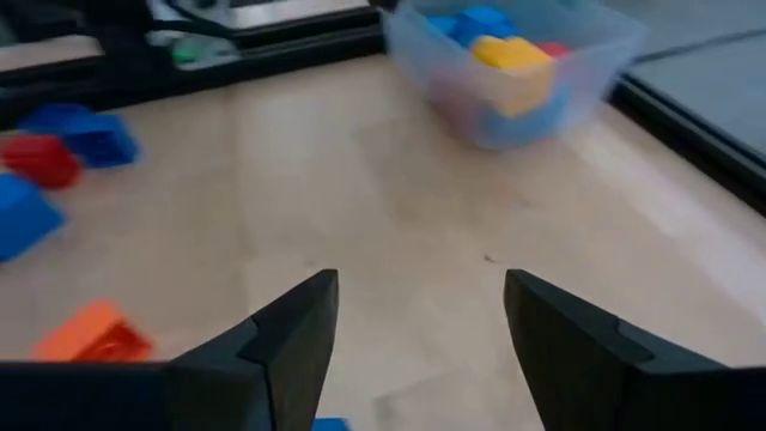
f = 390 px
Prompt: pointing at the yellow block at (520, 91): required horizontal and vertical move
(in m) A rough figure will do.
Response: 0.07 to the right and 0.04 up

Prompt: Give me the range from the camera to the small orange block at (97, 337). (in m) A rough figure will do.
Response: 0.16

Prompt: Move the jaws to point at the small red block at (36, 156): how far each way? (in m) A rough figure will do.
Response: 0.24 to the left and 0.00 up

Prompt: To aim the TCP right at the small orange block at (97, 337), is that up or down in the image?
Response: down

Prompt: Does the end effector need a leftward or rightward shift to align with the small orange block at (97, 337)?
Response: left

Prompt: How far forward, along the gripper's axis, is the small red block at (36, 156) from the tips of the jaws? (in m) A rough figure will do.
Response: 0.15

Prompt: What is the remaining forward travel for the fingers to reach the yellow block at (520, 91)? (in m) A rough figure will do.
Response: 0.16

